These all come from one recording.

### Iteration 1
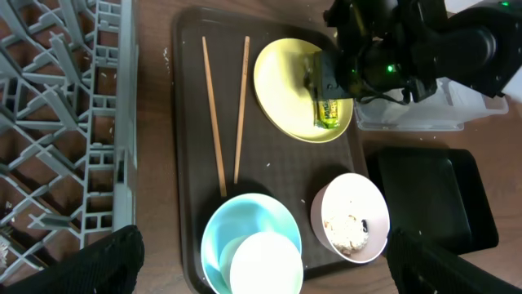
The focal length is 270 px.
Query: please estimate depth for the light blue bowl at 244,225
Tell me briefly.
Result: It's roughly 33.8 centimeters from the lens.
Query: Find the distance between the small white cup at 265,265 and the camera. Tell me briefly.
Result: 25.2 centimeters or so.

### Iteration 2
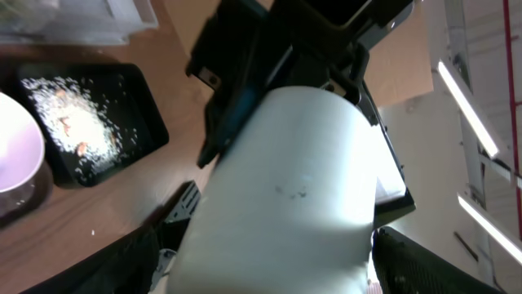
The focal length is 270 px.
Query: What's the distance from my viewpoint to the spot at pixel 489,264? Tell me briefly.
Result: 357.9 centimeters, roughly.
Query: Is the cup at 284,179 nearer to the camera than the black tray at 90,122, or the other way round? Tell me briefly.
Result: It's the cup.
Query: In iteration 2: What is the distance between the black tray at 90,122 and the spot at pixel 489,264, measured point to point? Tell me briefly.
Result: About 489.0 centimeters apart.
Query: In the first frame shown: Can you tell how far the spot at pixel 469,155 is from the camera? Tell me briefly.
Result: 55.4 centimeters.
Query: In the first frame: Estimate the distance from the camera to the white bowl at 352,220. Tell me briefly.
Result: The camera is 39.6 centimeters from the white bowl at 352,220.
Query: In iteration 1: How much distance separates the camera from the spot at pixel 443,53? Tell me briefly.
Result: Its depth is about 20.7 centimeters.
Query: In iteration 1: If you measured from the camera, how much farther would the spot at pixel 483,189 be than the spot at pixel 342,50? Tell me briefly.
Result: By about 18.8 centimeters.
